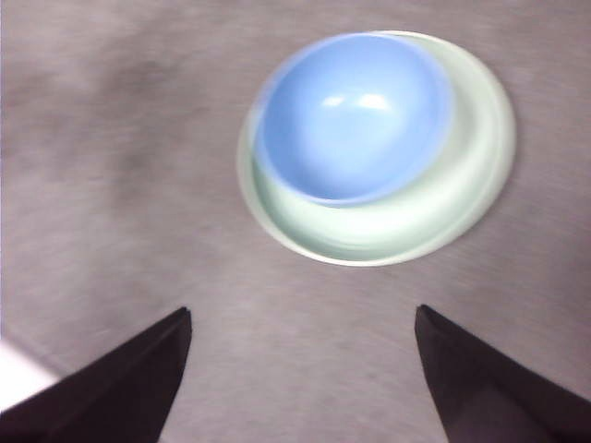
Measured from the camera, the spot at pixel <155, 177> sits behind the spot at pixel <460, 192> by 7.6 cm.
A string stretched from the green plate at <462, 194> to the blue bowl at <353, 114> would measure 11.6 cm.
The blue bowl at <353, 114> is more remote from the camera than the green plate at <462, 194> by 5.3 cm.
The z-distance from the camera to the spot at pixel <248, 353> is 31.4 cm.
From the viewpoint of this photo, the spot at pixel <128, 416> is 8.8 cm away.
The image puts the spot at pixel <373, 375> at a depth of 28.9 cm.
